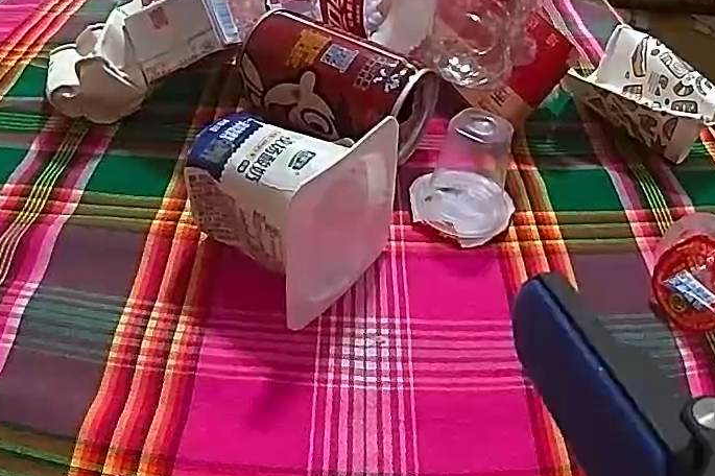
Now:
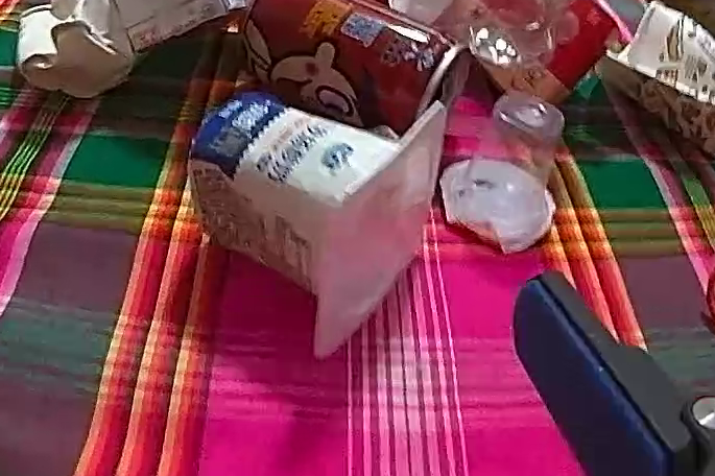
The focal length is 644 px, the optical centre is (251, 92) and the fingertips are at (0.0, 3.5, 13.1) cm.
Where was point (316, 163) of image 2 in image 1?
[284, 165]
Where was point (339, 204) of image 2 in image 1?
[295, 194]
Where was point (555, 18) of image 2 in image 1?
[512, 43]
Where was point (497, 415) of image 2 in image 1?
[446, 382]
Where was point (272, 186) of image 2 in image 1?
[249, 185]
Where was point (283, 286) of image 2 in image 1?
[265, 273]
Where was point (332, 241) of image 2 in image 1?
[292, 227]
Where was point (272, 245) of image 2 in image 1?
[254, 238]
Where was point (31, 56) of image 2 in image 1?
[58, 87]
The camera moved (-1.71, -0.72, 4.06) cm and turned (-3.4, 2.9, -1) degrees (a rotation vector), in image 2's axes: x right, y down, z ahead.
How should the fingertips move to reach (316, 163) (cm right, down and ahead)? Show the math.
Same point in image 1: (284, 165)
Lens distortion: small
Without the rotation = (284, 165) rotated by (3.4, -2.9, 1) degrees = (250, 127)
Parallax in x = 250 - 316 = -66 px
Pixels from centre = 250 - 251 = -1 px
Depth = (focal length × move right - pixels from centre × move ahead) / parallax = (644 × (-1.71) - (-1) × 4.06) / (-66) = (-1101.24 - (-4.06)) / (-66) = -1097.18 / (-66) = 16.6 cm
Right of the camera = (x - centre x) × depth / focal length = (316 - 251) × 16.6 / 644 = 1.7 cm
Down from the camera = (y - centre y) × depth / focal length = (163 - 92) × 16.6 / 644 = 1.8 cm
Offset = (right, down, depth) - fingertips = (1.7, 1.8, 16.6) - (0.0, 3.5, 13.1) = (1.7, -1.7, 3.5) cm
Between the fingers? no
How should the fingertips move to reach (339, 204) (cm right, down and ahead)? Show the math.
Same point in image 1: (295, 194)
Lens distortion: small
Without the rotation = (295, 194) rotated by (3.4, -2.9, 1) degrees = (261, 155)
Parallax in x = 261 - 339 = -78 px
Pixels from centre = 261 - 251 = 10 px
Depth = (focal length × move right - pixels from centre × move ahead) / parallax = (644 × (-1.71) - 10 × 4.06) / (-78) = (-1101.24 - 40.6) / (-78) = -1141.84 / (-78) = 14.6 cm
Right of the camera = (x - centre x) × depth / focal length = (339 - 251) × 14.6 / 644 = 2.0 cm
Down from the camera = (y - centre y) × depth / focal length = (204 - 92) × 14.6 / 644 = 2.5 cm
Offset = (right, down, depth) - fingertips = (2.0, 2.5, 14.6) - (0.0, 3.5, 13.1) = (2.0, -1.0, 1.5) cm
Between the fingers? no
